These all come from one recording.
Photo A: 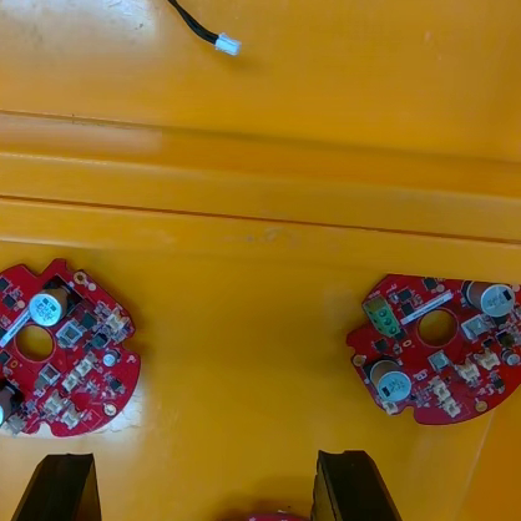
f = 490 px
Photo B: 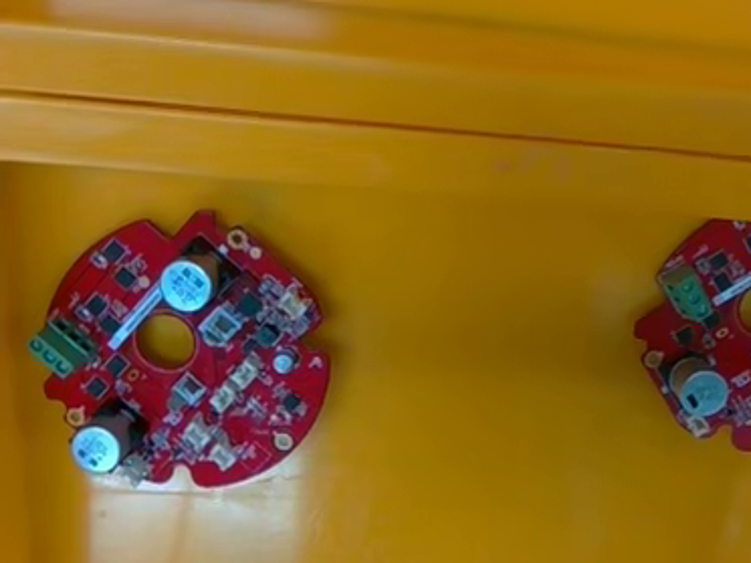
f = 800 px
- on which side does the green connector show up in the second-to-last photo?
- right
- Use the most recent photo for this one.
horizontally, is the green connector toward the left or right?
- left
